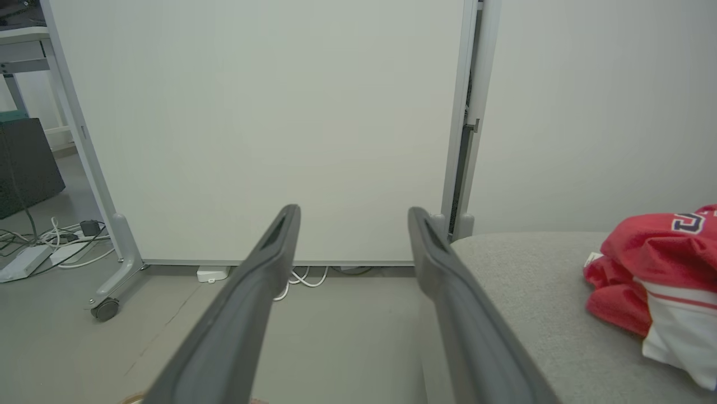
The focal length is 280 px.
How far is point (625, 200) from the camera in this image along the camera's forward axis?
0.727 metres

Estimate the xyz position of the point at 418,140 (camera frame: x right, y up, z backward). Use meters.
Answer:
(0.157, 0.151, -0.688)

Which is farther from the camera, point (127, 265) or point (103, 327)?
point (127, 265)

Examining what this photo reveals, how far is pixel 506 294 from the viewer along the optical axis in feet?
1.087

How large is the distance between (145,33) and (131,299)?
0.741 m

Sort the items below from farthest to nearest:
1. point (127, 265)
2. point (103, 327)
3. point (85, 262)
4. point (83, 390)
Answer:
point (85, 262) → point (127, 265) → point (103, 327) → point (83, 390)

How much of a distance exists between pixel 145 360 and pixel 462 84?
991mm

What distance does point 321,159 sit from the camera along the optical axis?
715mm

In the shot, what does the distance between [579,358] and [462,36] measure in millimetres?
615

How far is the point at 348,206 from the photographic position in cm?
76.7

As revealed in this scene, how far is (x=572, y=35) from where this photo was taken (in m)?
0.575

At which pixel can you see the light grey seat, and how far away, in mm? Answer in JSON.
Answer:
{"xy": [531, 292], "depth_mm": 325}

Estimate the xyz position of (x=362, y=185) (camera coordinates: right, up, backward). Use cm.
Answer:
(1.6, 4.1, -74.2)

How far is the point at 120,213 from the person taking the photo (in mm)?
804

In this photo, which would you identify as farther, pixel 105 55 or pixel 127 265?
pixel 127 265

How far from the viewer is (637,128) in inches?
25.46

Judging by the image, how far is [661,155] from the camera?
670 mm

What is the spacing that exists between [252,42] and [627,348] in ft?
2.577
